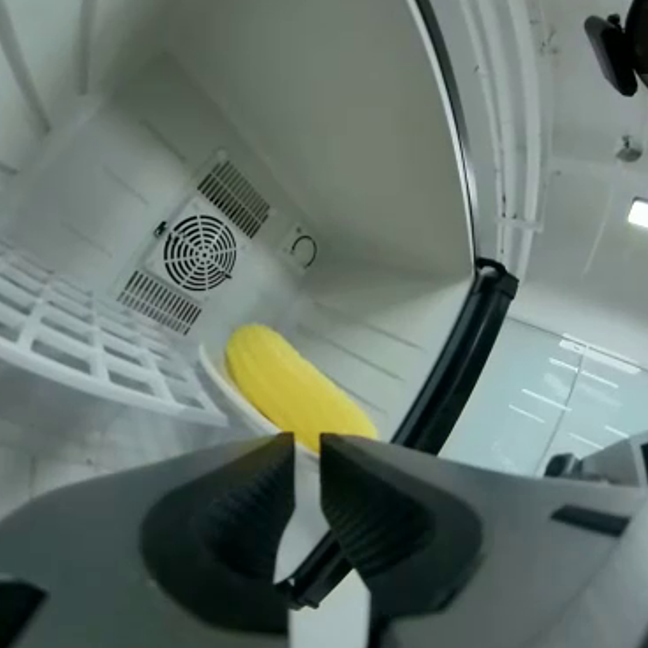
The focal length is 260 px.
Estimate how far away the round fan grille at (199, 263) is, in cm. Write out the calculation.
Physical span: about 8.1 cm
Edges: (199, 215), (199, 291)
Span in the image = 291 - 215 = 76 px
Depth = focal length * physical span / span in the image = 260 * 8.1 / 76 = 27.7 cm
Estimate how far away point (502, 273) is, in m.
0.275
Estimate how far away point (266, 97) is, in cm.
19.8
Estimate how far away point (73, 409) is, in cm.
21.3
